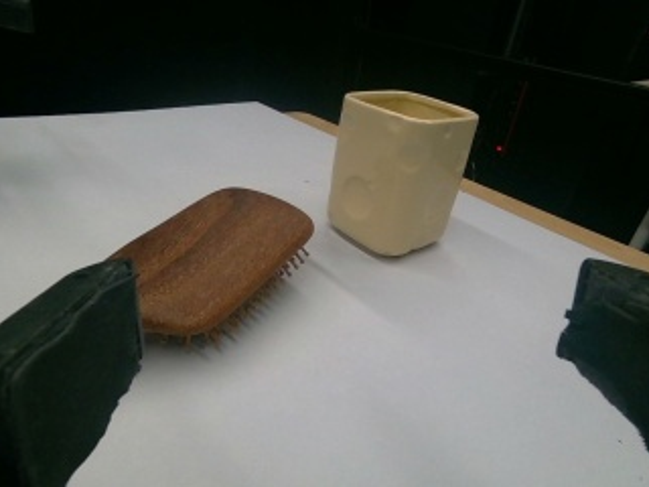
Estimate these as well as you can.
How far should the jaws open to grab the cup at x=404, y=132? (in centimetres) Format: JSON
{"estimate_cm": 9.6}
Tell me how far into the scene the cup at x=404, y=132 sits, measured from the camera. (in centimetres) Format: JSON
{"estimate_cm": 28.8}
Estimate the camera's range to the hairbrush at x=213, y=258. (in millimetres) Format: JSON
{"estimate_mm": 235}
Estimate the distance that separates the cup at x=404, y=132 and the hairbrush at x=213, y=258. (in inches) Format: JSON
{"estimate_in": 5.8}
